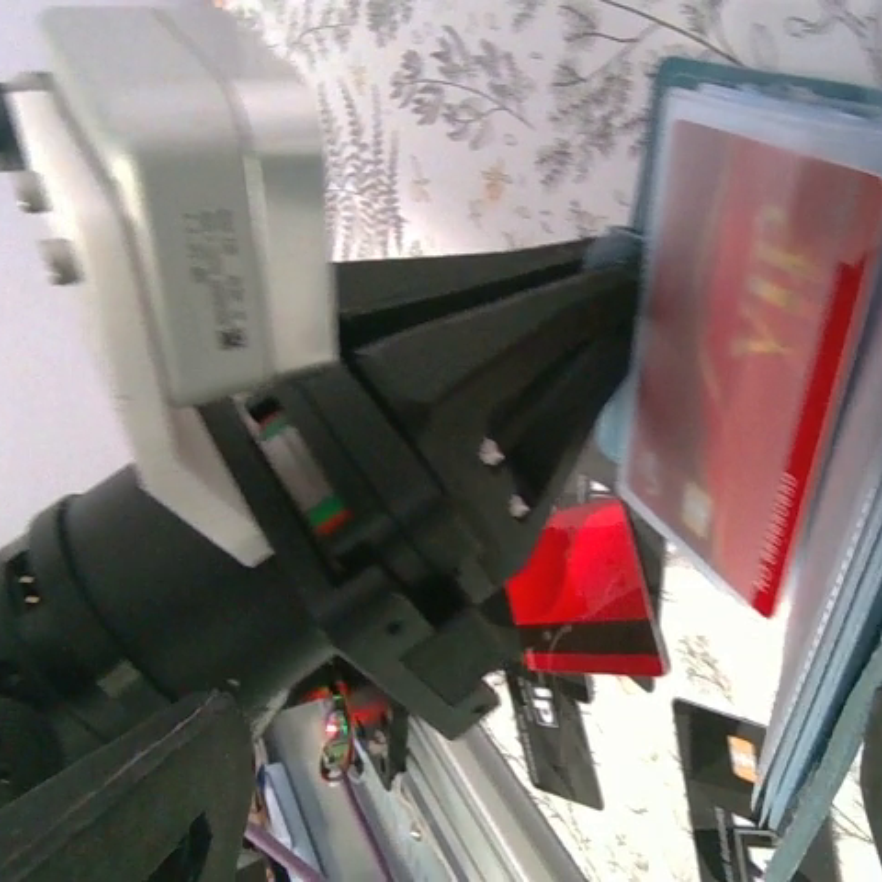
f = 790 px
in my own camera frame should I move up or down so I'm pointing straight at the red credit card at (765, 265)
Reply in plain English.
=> Needs to go up.
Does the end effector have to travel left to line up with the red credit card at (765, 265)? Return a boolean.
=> False
